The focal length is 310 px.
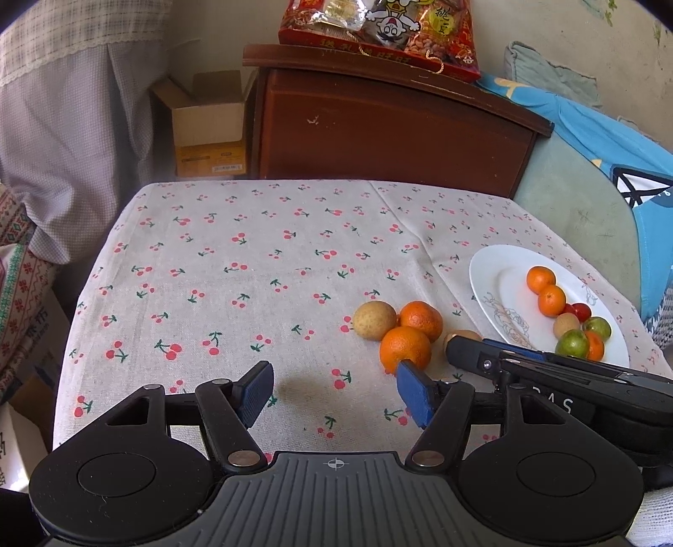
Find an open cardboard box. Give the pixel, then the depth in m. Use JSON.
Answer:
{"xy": [210, 122], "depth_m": 0.421}

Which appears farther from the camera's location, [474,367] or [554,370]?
[474,367]

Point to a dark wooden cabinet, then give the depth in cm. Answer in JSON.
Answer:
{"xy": [378, 130], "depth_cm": 37.4}

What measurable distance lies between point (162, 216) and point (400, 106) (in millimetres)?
315

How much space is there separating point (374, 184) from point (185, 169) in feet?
1.094

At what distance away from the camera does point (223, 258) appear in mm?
240

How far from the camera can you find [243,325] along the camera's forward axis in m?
0.195

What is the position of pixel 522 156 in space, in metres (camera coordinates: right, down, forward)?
(0.318, -0.231, 0.437)

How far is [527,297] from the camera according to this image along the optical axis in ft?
0.871

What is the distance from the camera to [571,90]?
1.935ft

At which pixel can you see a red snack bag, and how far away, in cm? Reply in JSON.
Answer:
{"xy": [378, 30], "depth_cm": 41.2}

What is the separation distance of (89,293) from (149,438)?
0.191 metres

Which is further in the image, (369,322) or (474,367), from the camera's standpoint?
(369,322)

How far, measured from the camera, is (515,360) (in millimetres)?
130

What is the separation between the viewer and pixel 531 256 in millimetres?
312

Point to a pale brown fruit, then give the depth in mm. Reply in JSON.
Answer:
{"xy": [374, 319], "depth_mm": 192}

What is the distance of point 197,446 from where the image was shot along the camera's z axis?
12.5cm

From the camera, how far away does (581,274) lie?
339 mm

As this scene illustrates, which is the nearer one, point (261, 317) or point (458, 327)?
point (261, 317)

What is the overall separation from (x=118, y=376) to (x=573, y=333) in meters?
0.319

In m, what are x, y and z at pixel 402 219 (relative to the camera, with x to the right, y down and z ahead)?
(0.071, -0.078, 0.333)
